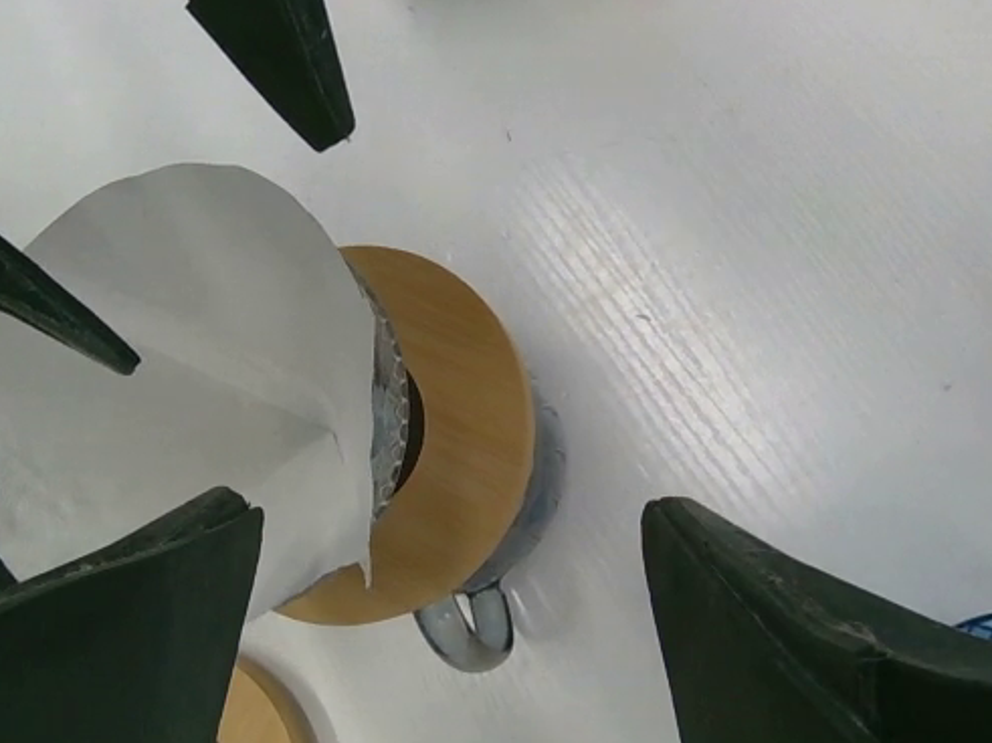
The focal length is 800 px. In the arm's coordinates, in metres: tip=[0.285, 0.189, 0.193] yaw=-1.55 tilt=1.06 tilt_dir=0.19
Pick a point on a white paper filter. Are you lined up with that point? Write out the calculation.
White paper filter: at (209, 269)
Where the gripper would land if lowered vertically: (585, 526)
Offset right in the picture: about -0.059 m
Offset up in the picture: about 0.053 m
Picture right, in the arm's axes = (cos(yaw), sin(yaw)) = (cos(-1.55), sin(-1.55)) = (0.021, -1.000)
Picture up, in the arm's axes = (-sin(yaw), cos(yaw)) = (1.000, 0.021)
Move = offset right * picture right + offset up * picture up = -0.059 * (0.021, -1.000) + 0.053 * (1.000, 0.021) = (0.052, 0.060) m
Target = tip + move = (0.285, 0.189) + (0.052, 0.060) = (0.337, 0.249) m
Distance to move = sqrt(0.052^2 + 0.060^2) = 0.079 m
Lined up (within 0.02 m)? 0.079 >= 0.02, so no
